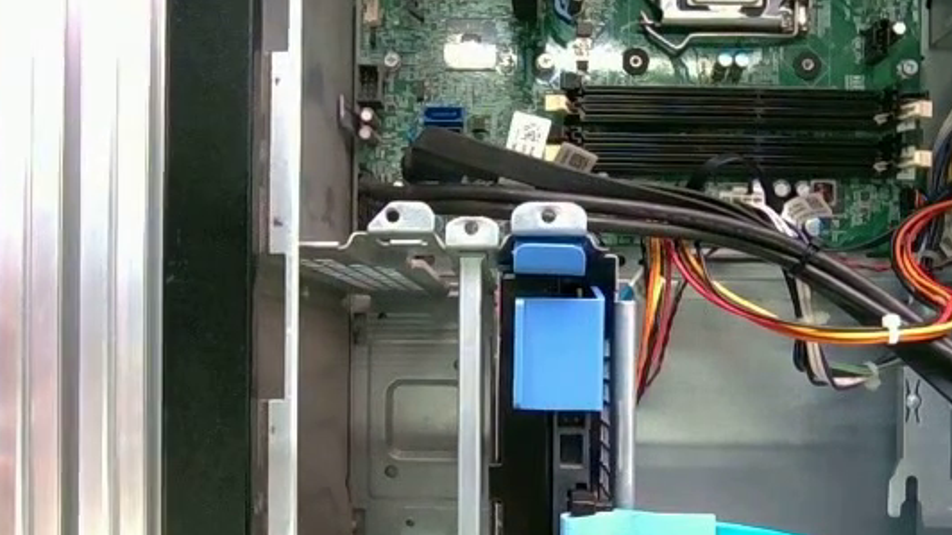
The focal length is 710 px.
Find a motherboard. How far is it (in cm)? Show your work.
Location: (650, 47)
Edges: (358, 79), (918, 79)
Apparent size = 918 - 358 = 560 px
True size ~ 24.2 cm
Depth = focal length * true size / apparent size = 710 * 24.2 / 560 = 30.7 cm
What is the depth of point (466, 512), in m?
0.169
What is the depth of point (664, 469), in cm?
32.1
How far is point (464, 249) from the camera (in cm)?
16.6
